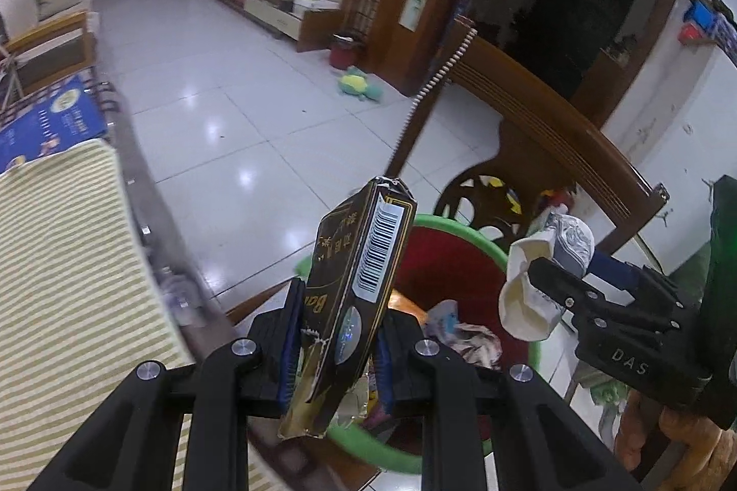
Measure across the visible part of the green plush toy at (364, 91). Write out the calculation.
True size ≈ 28.3 cm
Edge pixels: (343, 75), (378, 101)
Apparent size = √((378 − 343)² + (101 − 75)²) = 44 px
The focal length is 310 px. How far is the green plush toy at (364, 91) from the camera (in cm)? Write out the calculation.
Distance = focal length × true size ÷ apparent size = 310 × 28.3 ÷ 44 = 199.4 cm
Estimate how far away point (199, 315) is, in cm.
25.3
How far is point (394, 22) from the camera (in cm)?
189.6
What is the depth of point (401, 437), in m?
0.28
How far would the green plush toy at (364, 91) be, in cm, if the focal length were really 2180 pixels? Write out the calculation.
Distance = focal length × true size ÷ apparent size = 2180 × 28.3 ÷ 44 = 1402.1 cm
